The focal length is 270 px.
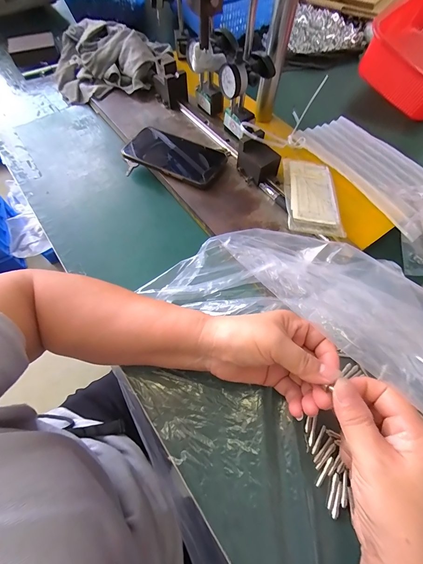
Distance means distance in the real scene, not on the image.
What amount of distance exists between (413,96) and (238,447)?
63.1cm

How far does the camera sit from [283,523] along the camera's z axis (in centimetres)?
23.6

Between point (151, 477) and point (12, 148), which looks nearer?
point (151, 477)

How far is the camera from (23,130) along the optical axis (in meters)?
0.523

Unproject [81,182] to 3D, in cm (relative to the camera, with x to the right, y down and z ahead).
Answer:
(-21.6, -16.5, 44.9)

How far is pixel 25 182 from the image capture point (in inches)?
17.88

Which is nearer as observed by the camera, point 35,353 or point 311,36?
point 35,353

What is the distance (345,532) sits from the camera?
0.782 ft

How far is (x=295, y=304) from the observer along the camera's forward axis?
223mm

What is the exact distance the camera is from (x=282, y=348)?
0.227m

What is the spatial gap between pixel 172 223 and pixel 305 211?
194mm

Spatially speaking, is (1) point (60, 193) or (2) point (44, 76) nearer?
(1) point (60, 193)

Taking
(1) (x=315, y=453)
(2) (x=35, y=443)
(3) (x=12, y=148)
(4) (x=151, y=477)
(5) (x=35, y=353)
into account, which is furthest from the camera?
(3) (x=12, y=148)

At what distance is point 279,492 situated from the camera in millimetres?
247

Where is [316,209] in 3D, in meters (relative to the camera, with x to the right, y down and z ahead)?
(0.141, -0.097, 0.363)

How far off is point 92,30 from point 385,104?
59.7 cm

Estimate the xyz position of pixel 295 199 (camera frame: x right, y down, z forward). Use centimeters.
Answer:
(11.5, -11.3, 37.1)

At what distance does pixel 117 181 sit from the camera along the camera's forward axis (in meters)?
0.454

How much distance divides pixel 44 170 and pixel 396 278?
1.763 feet

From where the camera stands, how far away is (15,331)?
0.235 m

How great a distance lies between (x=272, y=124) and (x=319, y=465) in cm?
51.6

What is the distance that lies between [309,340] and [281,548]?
0.177 metres

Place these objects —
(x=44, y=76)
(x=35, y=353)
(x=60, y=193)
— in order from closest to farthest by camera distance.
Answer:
1. (x=35, y=353)
2. (x=60, y=193)
3. (x=44, y=76)
